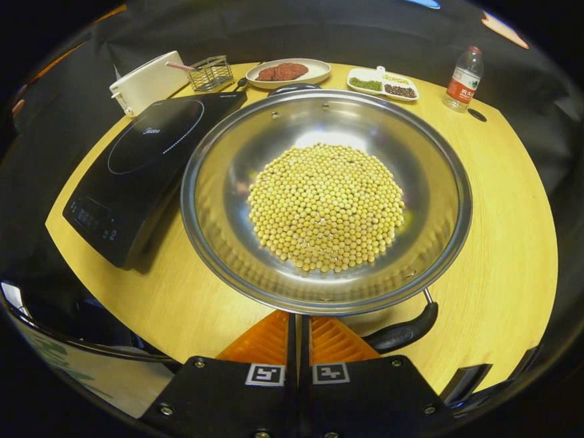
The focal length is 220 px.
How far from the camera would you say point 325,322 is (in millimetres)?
115

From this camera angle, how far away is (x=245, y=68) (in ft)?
1.653

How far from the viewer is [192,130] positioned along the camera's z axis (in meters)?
0.269

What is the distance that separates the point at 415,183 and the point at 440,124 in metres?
0.261

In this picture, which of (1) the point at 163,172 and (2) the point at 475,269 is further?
(1) the point at 163,172

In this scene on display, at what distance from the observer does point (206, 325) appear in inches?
7.45

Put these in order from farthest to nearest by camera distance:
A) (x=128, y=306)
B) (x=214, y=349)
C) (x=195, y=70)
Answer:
(x=195, y=70) → (x=128, y=306) → (x=214, y=349)

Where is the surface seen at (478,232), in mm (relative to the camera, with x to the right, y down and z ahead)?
(241, 20, 198)

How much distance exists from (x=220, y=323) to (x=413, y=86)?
63.1 cm

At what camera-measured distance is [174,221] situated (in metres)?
0.253

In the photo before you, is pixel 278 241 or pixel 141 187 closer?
pixel 278 241

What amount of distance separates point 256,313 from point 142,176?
0.797 feet

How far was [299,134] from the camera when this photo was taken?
225mm

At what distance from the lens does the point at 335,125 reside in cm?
21.8

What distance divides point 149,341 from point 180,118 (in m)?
0.387

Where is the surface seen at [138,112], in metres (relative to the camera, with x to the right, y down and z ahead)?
(-0.424, -0.333, 0.403)

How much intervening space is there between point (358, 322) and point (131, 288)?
0.282 metres

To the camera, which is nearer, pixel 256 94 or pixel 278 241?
pixel 278 241

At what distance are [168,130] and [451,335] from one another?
500 mm

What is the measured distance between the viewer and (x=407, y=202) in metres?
0.189

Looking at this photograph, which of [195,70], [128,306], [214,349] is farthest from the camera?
[195,70]

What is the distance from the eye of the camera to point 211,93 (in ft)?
1.061

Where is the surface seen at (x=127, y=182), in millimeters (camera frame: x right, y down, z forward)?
(-232, -58, 232)
